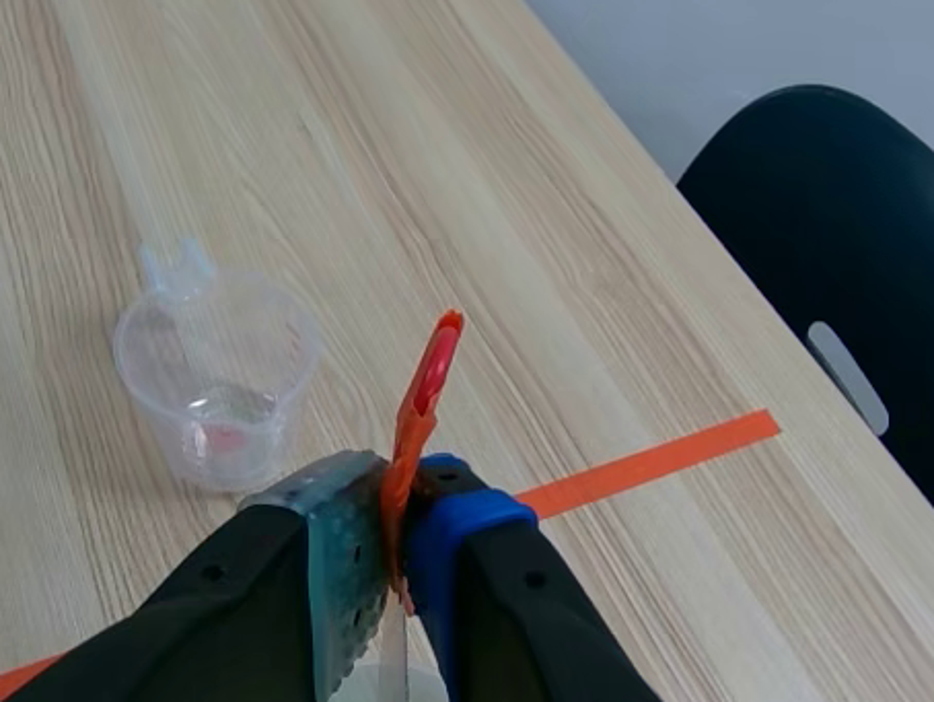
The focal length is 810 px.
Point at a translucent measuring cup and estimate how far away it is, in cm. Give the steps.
Location: (217, 351)
Edges: (173, 467), (240, 273)
Apparent span = √((240 − 173)² + (467 − 273)²) = 205 px
Real span ≈ 10.4 cm
Distance = focal length × real span ÷ apparent span = 810 × 10.4 ÷ 205 = 41.1 cm
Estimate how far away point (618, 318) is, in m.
0.549
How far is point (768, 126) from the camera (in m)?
0.636
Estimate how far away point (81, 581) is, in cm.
39.5
